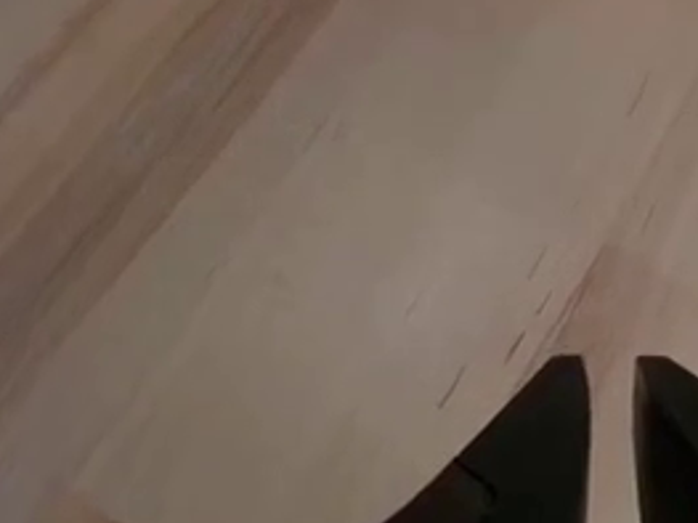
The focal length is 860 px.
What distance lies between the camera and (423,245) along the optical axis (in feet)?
0.85

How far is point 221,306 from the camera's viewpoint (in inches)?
9.82

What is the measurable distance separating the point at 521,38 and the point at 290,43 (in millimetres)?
75

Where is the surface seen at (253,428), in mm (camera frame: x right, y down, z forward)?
(-24, 45, 243)

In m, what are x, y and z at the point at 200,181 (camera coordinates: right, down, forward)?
(-0.040, -0.022, 0.256)

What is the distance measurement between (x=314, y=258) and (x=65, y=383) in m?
0.07

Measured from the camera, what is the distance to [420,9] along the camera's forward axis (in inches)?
10.90

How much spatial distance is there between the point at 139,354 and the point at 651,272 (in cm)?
15.5

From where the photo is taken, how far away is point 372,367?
9.87 inches

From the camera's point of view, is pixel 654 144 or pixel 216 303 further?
pixel 654 144

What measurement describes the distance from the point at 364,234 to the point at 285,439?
6.2 centimetres

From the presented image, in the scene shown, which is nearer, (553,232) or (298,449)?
(298,449)

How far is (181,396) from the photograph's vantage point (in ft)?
0.80

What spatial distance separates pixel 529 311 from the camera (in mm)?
260

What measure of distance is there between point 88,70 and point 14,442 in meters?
0.10

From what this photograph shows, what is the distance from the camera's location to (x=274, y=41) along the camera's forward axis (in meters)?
0.27

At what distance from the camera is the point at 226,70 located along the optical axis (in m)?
0.26

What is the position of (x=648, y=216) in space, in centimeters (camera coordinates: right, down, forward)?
(9.9, -1.5, 27.2)

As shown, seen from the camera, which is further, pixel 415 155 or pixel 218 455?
pixel 415 155

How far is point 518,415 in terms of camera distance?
0.280ft
